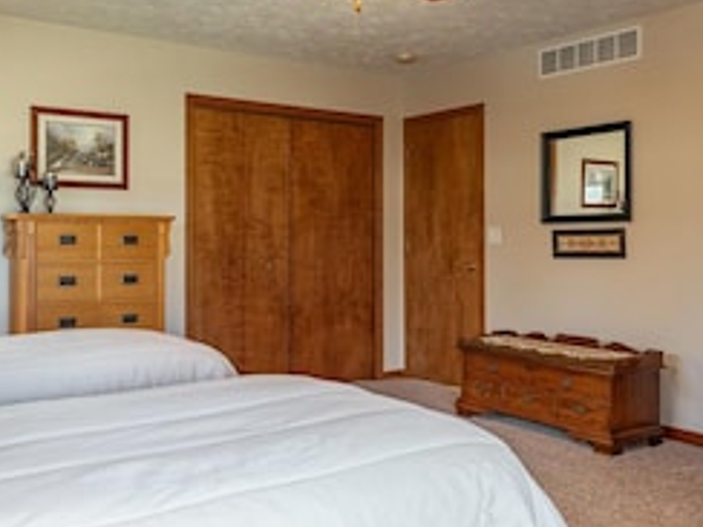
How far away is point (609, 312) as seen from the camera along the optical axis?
473cm

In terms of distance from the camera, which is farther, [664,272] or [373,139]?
[373,139]

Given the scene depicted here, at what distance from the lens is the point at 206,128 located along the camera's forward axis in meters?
5.44

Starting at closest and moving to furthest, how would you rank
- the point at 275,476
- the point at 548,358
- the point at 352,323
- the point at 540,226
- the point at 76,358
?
the point at 275,476, the point at 76,358, the point at 548,358, the point at 540,226, the point at 352,323

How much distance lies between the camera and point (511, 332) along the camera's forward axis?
17.3 ft

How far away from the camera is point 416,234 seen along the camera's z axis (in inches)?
243

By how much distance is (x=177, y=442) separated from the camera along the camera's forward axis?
1.64 metres

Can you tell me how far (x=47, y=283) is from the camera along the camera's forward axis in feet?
14.7

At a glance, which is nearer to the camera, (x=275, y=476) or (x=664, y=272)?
(x=275, y=476)

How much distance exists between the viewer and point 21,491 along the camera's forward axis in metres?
1.32

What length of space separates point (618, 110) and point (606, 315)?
48.6 inches

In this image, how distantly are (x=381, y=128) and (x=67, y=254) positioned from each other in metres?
2.63

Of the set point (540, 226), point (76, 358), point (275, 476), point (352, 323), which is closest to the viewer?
point (275, 476)

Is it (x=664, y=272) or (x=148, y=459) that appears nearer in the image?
(x=148, y=459)

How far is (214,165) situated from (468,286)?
6.52ft

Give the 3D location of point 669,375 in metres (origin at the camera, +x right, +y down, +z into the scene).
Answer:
(1.79, 0.62, 4.35)

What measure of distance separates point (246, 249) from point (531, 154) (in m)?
2.08

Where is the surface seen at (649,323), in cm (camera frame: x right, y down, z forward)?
(173, 34, 448)

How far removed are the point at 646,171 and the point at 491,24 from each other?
126cm

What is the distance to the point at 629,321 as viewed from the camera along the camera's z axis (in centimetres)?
461

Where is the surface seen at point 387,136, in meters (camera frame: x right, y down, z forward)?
(0.30, -1.01, 6.18)

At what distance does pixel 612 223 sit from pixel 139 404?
136 inches

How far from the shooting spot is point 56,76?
4846 mm
